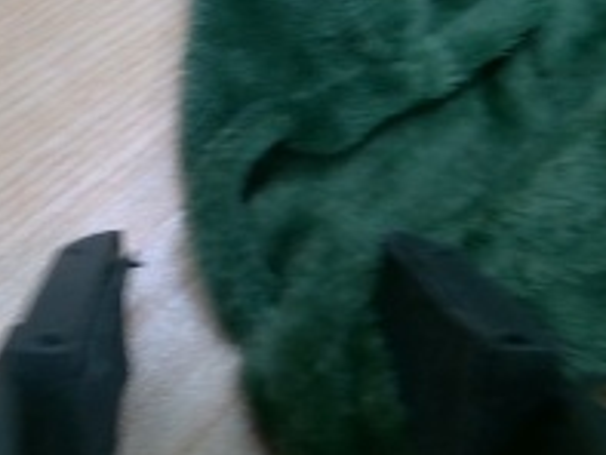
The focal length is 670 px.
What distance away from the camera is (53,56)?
12.2 cm

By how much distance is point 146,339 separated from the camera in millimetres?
108

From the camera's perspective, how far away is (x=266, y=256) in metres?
0.100

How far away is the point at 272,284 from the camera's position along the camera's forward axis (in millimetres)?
99

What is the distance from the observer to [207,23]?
0.365 feet

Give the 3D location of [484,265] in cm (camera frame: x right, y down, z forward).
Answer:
(2.4, 0.5, 9.8)

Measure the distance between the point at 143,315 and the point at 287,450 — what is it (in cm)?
3.2

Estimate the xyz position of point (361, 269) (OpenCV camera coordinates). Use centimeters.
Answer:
(0.8, 0.6, 9.8)

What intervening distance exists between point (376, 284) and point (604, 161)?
3.7cm

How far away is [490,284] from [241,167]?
39mm

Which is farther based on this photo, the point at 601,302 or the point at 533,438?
the point at 601,302

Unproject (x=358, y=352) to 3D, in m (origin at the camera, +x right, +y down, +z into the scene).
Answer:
(0.007, 0.017, 0.093)

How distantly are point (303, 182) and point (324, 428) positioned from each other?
0.038 m

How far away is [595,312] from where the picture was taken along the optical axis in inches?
3.81

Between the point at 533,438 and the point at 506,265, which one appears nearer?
the point at 533,438

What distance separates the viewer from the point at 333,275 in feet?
0.320

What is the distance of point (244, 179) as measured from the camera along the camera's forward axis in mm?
102

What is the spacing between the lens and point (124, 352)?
104 millimetres

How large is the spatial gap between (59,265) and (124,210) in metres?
0.031

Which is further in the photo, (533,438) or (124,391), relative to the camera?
(124,391)
